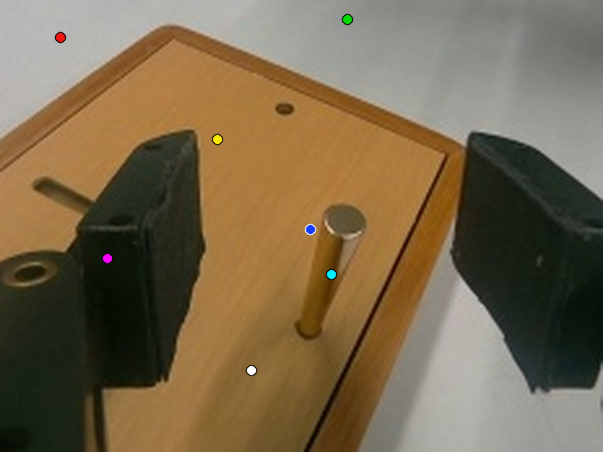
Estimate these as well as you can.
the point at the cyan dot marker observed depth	12.5 cm.
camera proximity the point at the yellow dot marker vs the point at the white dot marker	The point at the white dot marker.
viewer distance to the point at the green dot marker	26.6 cm.
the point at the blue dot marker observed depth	17.8 cm.
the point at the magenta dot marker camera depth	7.2 cm.
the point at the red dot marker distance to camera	22.4 cm.
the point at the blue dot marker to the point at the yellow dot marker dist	5.0 cm.
